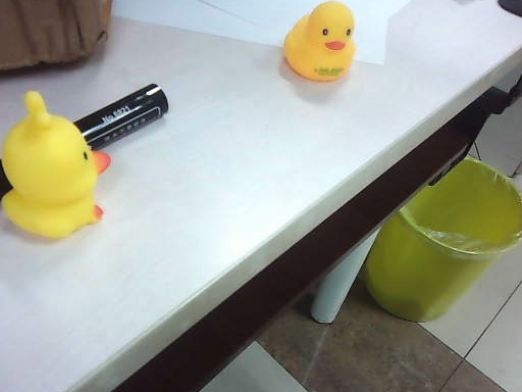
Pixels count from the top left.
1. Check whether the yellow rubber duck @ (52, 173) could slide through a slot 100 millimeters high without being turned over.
Yes.
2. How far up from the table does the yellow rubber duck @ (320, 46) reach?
It stands 40 millimeters high.
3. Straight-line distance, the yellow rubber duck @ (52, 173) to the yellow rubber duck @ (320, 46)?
My estimate is 181 millimeters.
